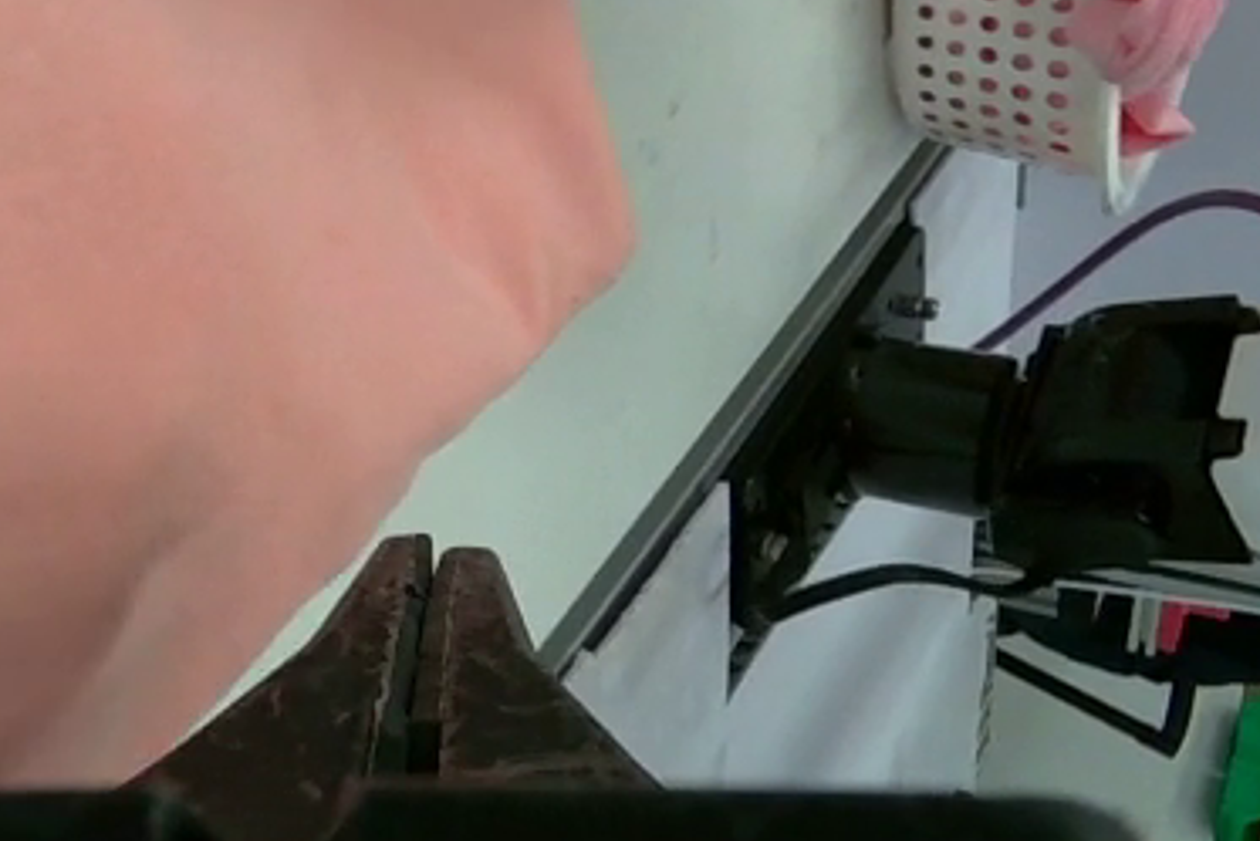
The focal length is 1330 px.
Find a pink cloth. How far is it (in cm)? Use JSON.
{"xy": [1146, 32], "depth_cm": 39.8}
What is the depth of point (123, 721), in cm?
16.1
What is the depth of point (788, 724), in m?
0.571
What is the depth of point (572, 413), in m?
0.341
